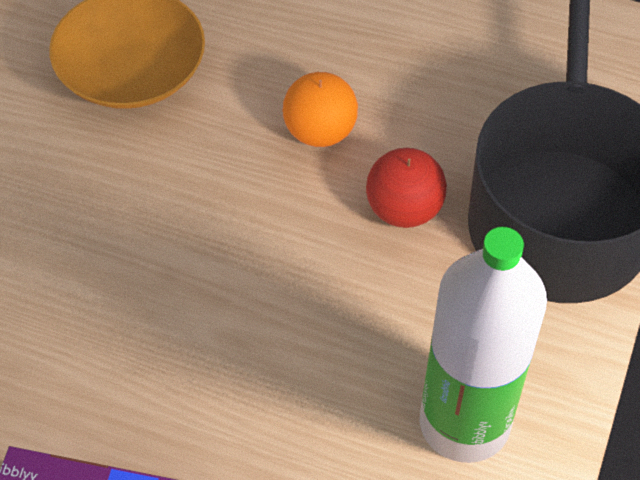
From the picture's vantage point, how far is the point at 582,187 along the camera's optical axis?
1439mm

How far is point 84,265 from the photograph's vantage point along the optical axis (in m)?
1.386

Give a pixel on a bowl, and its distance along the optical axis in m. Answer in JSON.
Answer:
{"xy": [127, 50], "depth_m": 1.543}

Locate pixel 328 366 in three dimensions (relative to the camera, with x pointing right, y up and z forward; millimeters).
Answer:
(8, -125, 1323)

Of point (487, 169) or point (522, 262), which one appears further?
point (487, 169)

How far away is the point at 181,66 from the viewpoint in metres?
1.520

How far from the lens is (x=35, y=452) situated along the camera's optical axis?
123.0cm

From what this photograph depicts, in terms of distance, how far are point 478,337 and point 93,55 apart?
669mm

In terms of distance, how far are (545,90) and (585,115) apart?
0.200ft

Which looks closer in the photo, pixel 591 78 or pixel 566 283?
pixel 566 283

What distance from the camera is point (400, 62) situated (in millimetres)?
1540

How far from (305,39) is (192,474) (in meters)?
0.552

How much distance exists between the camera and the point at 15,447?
1.233 meters

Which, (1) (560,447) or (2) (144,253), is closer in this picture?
(1) (560,447)

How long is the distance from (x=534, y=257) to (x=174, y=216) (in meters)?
0.383

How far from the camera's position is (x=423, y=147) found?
4.832ft

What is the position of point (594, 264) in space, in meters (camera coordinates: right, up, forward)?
(0.266, -0.024, 1.300)

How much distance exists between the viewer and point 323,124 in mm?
1418

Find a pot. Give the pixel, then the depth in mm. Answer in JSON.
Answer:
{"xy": [564, 178], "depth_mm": 1446}
